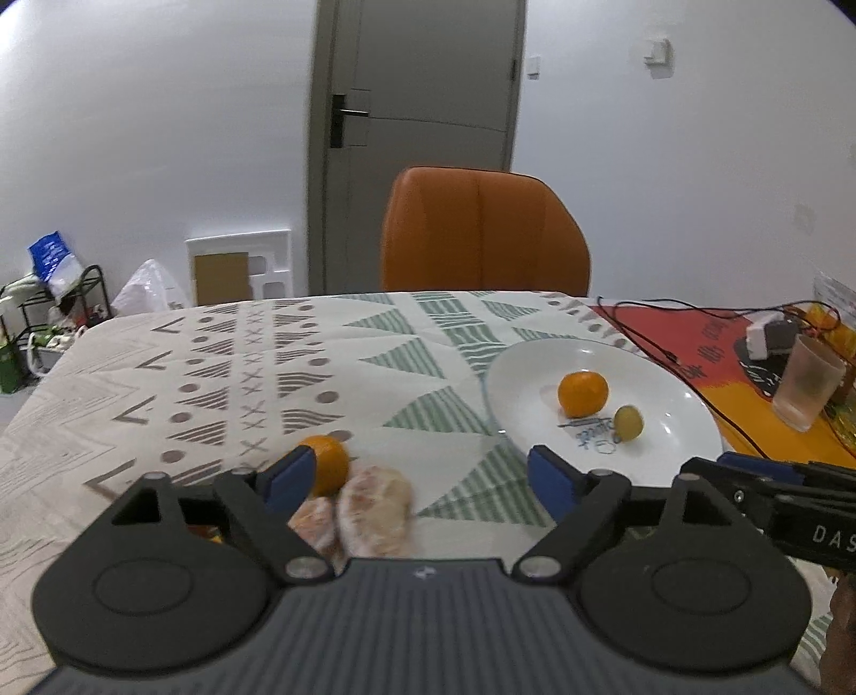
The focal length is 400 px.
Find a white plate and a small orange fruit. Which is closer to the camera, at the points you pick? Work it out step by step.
White plate: pixel (521, 379), depth ≈ 32.5 cm
Small orange fruit: pixel (583, 392), depth ≈ 29.1 cm
Comparison: 29.1 < 32.5
Closer: small orange fruit
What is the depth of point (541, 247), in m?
0.801
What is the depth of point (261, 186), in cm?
139.4
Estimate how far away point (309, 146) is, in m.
1.365
